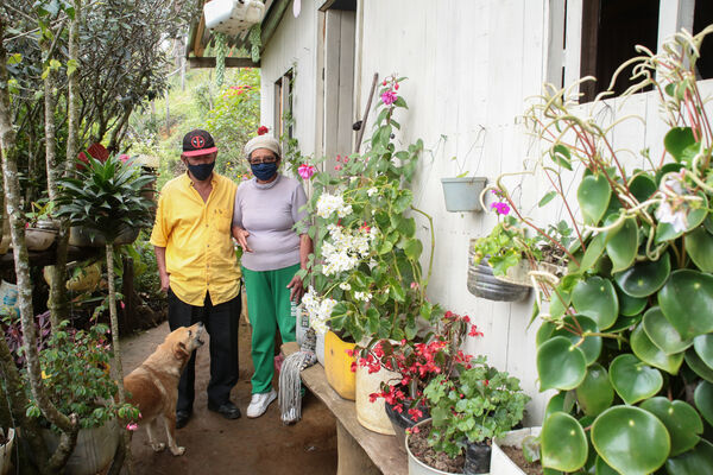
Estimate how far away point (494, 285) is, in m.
1.77
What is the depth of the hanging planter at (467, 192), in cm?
205.3
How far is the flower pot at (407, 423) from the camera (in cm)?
209.6
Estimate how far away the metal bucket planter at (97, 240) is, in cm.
267.8
